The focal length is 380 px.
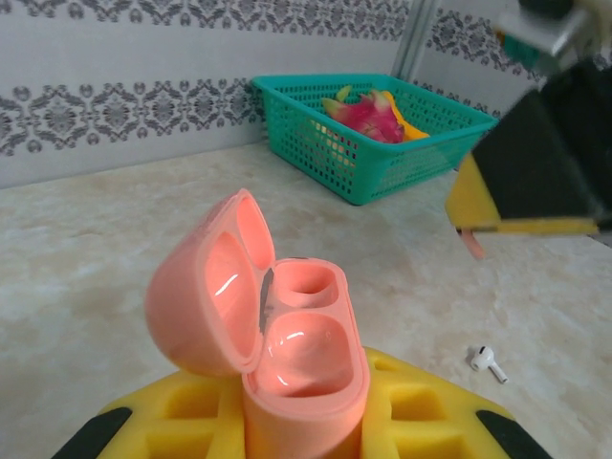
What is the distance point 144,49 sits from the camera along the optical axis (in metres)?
0.429

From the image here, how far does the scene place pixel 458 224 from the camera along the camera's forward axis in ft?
0.630

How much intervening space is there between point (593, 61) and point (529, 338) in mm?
294

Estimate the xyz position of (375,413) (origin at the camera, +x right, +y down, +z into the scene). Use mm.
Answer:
(12, 29, 61)

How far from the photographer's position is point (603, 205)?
142mm

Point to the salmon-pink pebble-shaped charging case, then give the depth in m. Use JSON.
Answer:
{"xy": [304, 355], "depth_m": 0.072}

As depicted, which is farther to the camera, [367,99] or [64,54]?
[367,99]

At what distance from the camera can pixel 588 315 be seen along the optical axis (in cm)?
40.9

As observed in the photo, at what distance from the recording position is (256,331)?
0.070 m

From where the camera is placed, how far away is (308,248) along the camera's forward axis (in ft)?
1.365

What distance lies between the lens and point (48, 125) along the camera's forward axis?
0.402 metres

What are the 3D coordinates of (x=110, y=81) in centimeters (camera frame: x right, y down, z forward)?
(-21.4, -17.1, 42.2)

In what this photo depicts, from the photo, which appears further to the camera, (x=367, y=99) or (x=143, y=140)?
(x=367, y=99)

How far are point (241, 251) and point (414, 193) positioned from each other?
534 millimetres

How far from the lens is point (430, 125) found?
0.700 m

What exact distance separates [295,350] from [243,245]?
2.6 centimetres

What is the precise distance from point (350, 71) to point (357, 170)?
31.6 centimetres

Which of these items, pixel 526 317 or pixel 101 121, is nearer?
pixel 526 317
